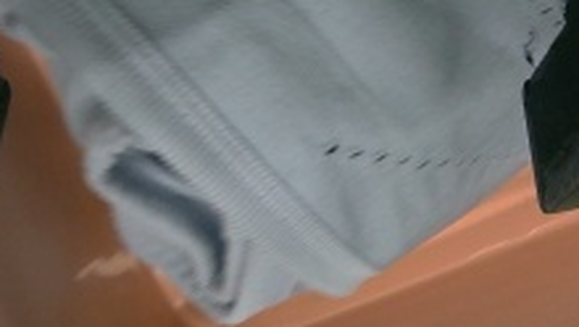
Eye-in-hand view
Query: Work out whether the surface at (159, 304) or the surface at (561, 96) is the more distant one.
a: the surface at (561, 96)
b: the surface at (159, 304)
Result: b
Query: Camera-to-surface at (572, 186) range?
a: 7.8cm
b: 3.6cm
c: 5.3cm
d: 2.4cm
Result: a
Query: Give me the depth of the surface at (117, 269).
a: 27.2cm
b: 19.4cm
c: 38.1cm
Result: b
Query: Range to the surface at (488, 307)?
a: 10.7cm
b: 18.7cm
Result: b
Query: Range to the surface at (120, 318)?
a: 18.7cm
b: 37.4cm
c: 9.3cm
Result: a
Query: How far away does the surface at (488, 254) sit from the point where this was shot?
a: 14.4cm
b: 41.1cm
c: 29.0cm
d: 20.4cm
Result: d
